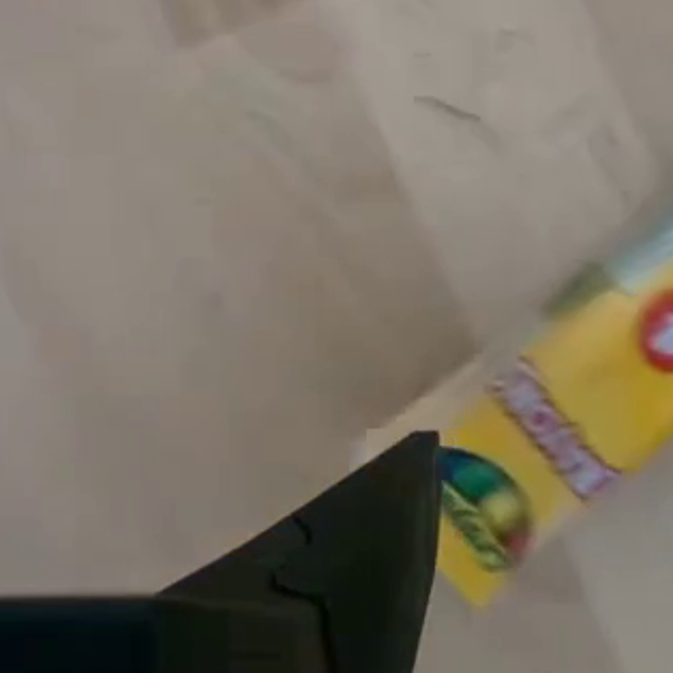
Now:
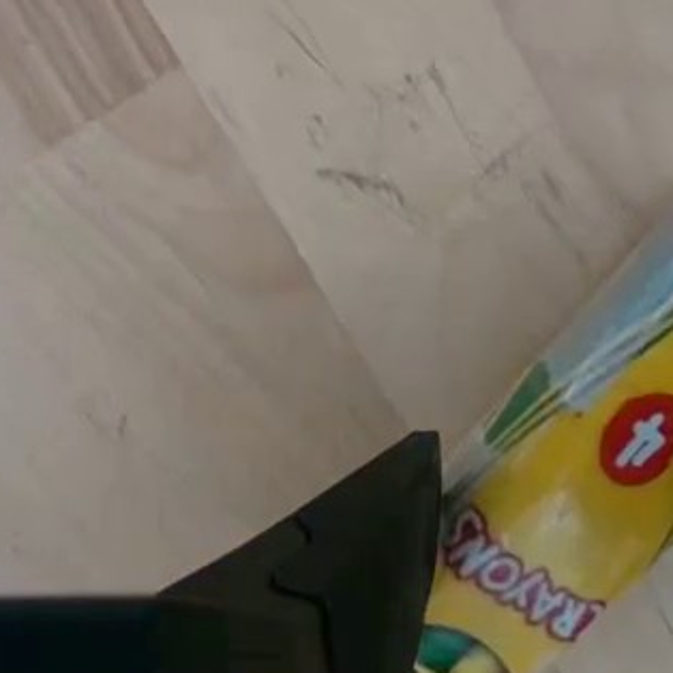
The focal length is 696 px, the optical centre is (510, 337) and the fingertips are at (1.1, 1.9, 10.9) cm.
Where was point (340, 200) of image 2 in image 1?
[433, 123]
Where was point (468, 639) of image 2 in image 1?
[500, 474]
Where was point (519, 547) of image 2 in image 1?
[559, 400]
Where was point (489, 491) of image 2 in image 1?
[534, 357]
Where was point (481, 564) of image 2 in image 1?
[525, 405]
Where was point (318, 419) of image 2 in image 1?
[390, 302]
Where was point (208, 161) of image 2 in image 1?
[325, 79]
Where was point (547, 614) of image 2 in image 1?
[571, 467]
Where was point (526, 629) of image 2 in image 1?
[551, 476]
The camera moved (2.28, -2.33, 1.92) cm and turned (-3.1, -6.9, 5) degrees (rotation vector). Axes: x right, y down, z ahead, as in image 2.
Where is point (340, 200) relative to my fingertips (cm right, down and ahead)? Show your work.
Same point in image 1: (433, 123)
Lens distortion: small
Corrected for the turn = (433, 123) rotated by (3.1, 6.9, -5) degrees = (496, 87)
Shift in x = 496 - 340 = 156 px
Pixels from centre = 496 - 510 = -14 px
Depth = (focal length * move right - pixels from centre * move ahead) / shift = (696 * 2.28 - (-14) * 1.92) / 156 = (1586.88 - (-26.88)) / 156 = 1613.76 / 156 = 10.3 cm
Right of the camera = (x - centre x) * depth / focal length = (340 - 510) * 10.3 / 696 = -2.5 cm
Down from the camera = (y - centre y) * depth / focal length = (200 - 337) * 10.3 / 696 = -2.0 cm
From the fingertips = (right, down, depth) - fingertips = (-2.5, -2.0, 10.3) - (1.1, 1.9, 10.9) = (-3.6, -3.9, -0.6) cm
Between the fingers? no
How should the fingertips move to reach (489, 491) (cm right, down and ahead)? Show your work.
Same point in image 1: (534, 357)
Lens distortion: small
Corrected for the turn = (534, 357) rotated by (3.1, 6.9, -5) degrees = (619, 313)
Shift in y = 313 - 491 = -178 px
Pixels from centre = 313 - 337 = -24 px
Depth = (focal length * move down - pixels from centre * move ahead) / shift = (696 * (-2.33) - (-24) * 1.92) / (-178) = (-1621.68 - (-46.08)) / (-178) = -1575.6 / (-178) = 8.9 cm
Right of the camera = (x - centre x) * depth / focal length = (489 - 510) * 8.9 / 696 = -0.3 cm
Down from the camera = (y - centre y) * depth / focal length = (491 - 337) * 8.9 / 696 = 2.0 cm
From the fingertips = (right, down, depth) - fingertips = (-0.3, 2.0, 8.9) - (1.1, 1.9, 10.9) = (-1.4, 0.1, -2.0) cm
Between the fingers? yes
